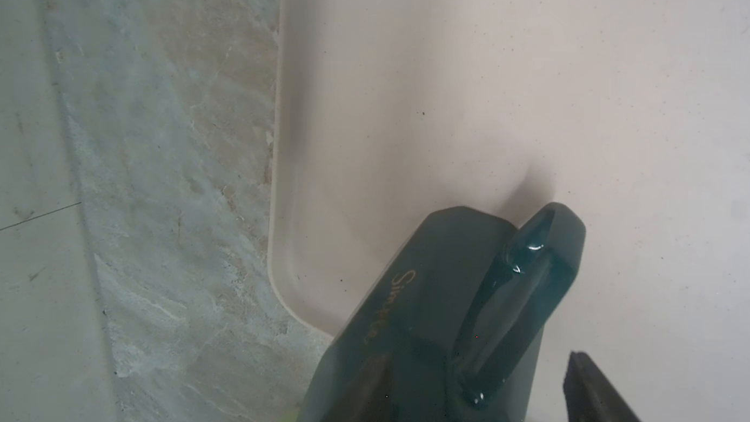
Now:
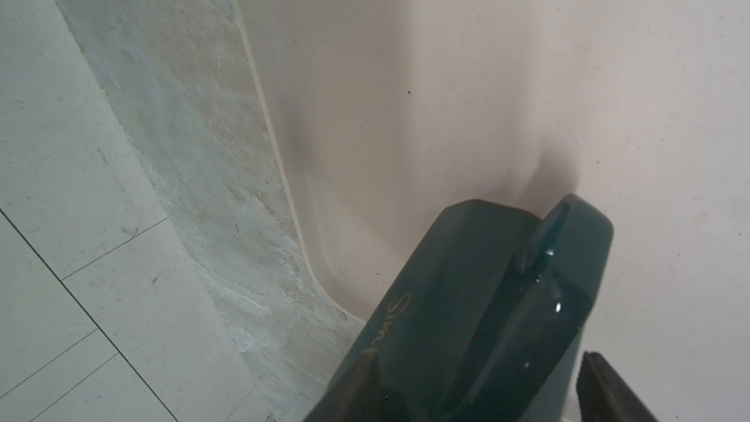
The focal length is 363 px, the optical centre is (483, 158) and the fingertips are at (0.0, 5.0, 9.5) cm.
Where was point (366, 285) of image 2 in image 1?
[324, 293]
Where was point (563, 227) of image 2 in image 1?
[552, 221]
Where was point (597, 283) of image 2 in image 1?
[577, 267]
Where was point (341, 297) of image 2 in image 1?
[296, 304]
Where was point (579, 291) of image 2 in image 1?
[567, 266]
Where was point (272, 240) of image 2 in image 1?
[222, 238]
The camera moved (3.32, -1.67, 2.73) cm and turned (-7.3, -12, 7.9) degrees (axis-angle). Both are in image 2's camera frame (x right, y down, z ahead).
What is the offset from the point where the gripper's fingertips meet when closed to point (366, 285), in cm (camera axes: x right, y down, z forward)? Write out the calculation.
Match in image 1: (324, 293)
Lens distortion: small
With the camera's turn undone = (324, 293) rotated by (7.3, 12, -7.9) degrees = (427, 250)
Parallax in x = 427 - 366 = 61 px
Pixels from centre = 427 - 483 = -56 px
Depth = (focal length · move right - pixels from centre · move ahead) / parallax = (363 · 3.32 - (-56) · 2.73) / 61 = (1205.16 - (-152.88)) / 61 = 1358.04 / 61 = 22.3 cm
Right of the camera ≈ -7.2 cm
Down from the camera ≈ 7.3 cm
From the fingertips = (right, down, depth) - fingertips = (-7.2, 7.3, 22.3) - (0.0, 5.0, 9.5) = (-7.2, 2.3, 12.8) cm
Between the fingers? no
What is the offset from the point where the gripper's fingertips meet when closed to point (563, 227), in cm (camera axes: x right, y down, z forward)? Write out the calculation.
Match in image 1: (552, 221)
Lens distortion: small
With the camera's turn undone = (552, 221) rotated by (7.3, 12, -7.9) degrees = (639, 161)
Parallax in x = 639 - 563 = 76 px
Pixels from centre = 639 - 483 = 156 px
Depth = (focal length · move right - pixels from centre · move ahead) / parallax = (363 · 3.32 - 156 · 2.73) / 76 = (1205.16 - 425.88) / 76 = 779.28 / 76 = 10.3 cm
Right of the camera ≈ 2.3 cm
Down from the camera ≈ 1.8 cm
From the fingertips = (right, down, depth) - fingertips = (2.3, 1.8, 10.3) - (0.0, 5.0, 9.5) = (2.3, -3.2, 0.8) cm
Between the fingers? no
